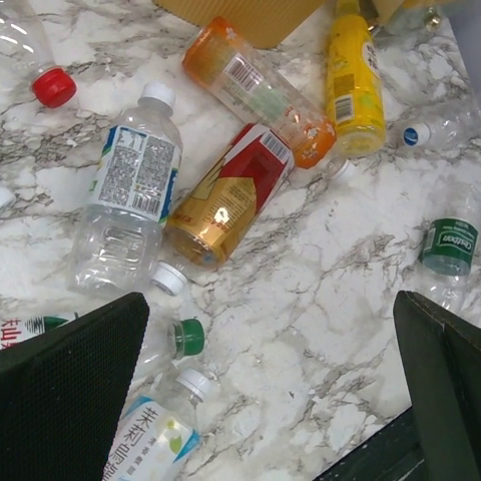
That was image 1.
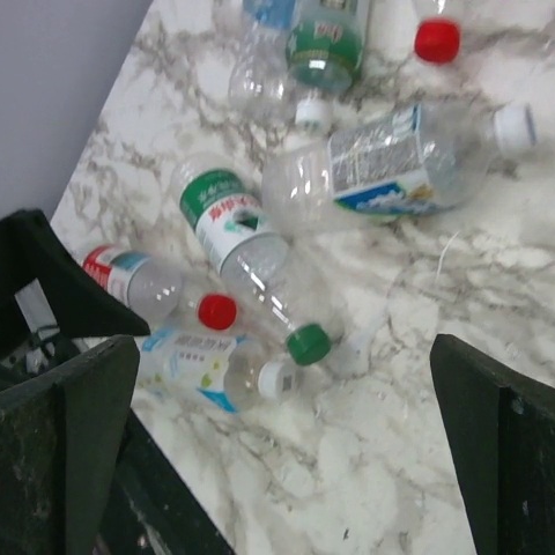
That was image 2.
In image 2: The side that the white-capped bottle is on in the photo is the right.
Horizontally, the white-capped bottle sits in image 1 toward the left.
